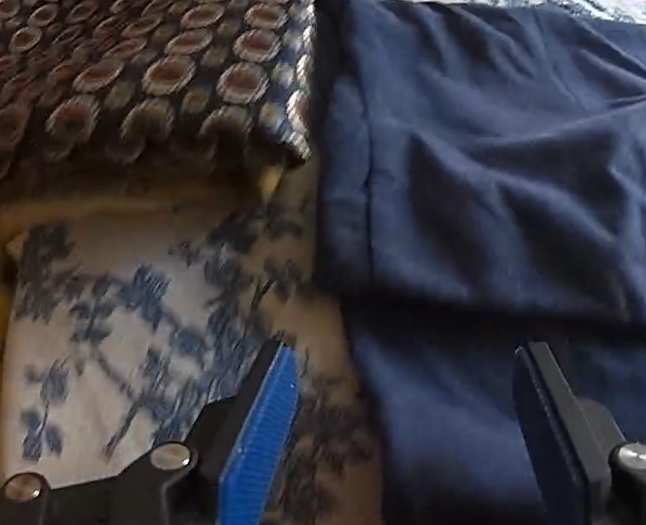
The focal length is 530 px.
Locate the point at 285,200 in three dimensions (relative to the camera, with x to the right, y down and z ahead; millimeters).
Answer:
(-15, -24, 208)

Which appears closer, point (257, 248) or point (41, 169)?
point (41, 169)

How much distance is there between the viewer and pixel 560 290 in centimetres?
17.1

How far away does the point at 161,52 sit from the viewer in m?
0.155

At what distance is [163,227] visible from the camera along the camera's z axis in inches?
7.79

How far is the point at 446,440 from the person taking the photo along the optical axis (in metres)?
0.139

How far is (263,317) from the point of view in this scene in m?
0.174

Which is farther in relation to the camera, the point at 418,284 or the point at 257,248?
the point at 257,248

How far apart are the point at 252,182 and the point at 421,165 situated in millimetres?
67

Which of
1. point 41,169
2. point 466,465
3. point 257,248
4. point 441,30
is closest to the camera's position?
point 466,465

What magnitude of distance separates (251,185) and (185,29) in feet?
0.197

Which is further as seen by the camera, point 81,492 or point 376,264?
point 376,264

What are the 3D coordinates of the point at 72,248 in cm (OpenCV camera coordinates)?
(-9.9, -0.4, 19.1)

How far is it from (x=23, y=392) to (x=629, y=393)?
0.200 meters

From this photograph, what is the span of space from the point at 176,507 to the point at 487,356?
0.383ft

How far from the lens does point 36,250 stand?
18.9cm

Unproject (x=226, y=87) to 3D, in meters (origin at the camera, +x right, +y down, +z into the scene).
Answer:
(-0.030, -0.051, 0.150)

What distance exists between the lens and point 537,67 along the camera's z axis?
0.264 metres

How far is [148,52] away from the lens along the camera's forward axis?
15.5cm

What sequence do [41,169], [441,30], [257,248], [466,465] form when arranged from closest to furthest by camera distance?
[466,465] → [41,169] → [257,248] → [441,30]

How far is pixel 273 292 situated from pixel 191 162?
0.170ft

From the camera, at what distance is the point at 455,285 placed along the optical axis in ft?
0.558

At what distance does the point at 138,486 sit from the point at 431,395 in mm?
99
